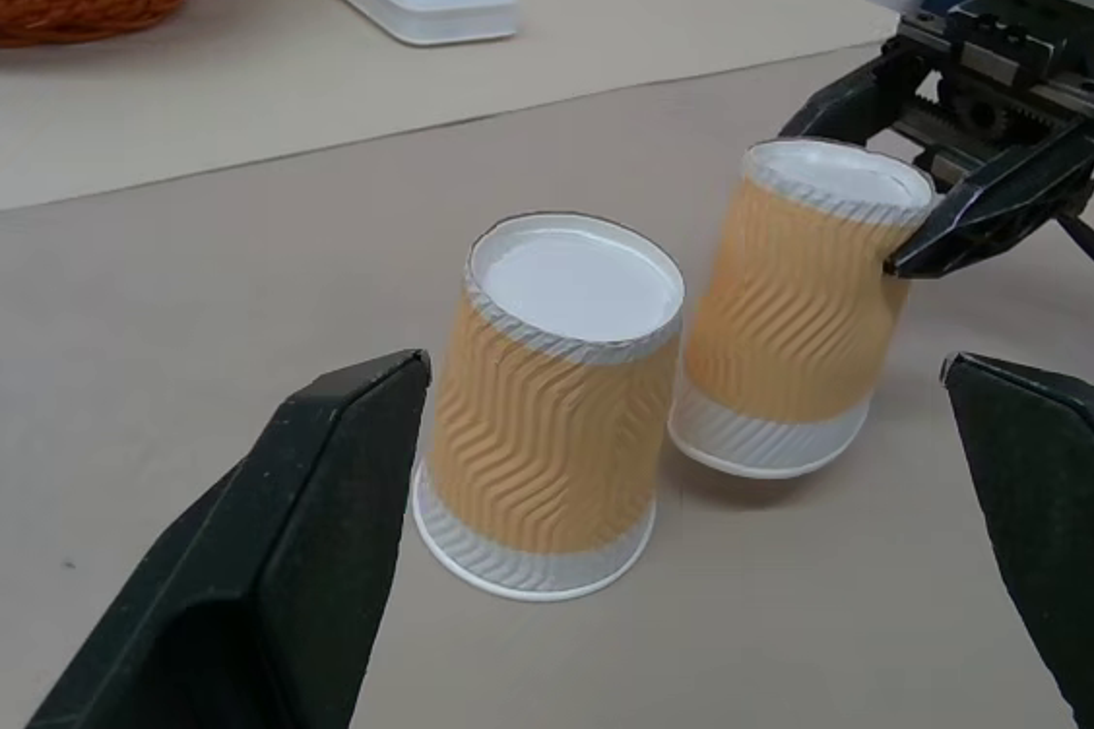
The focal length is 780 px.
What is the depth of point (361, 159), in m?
0.361
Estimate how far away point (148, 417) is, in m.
0.224
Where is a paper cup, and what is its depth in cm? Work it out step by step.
Position in the image: (536, 477)
Edge pixels: (519, 598), (577, 215)
Span in the image = sqrt((577 - 519)^2 + (598 - 215)^2) = 387 px
True span: about 10.1 cm
Depth = focal length * true span / span in the image = 780 * 10.1 / 387 = 20.4 cm
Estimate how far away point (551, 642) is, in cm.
19.3
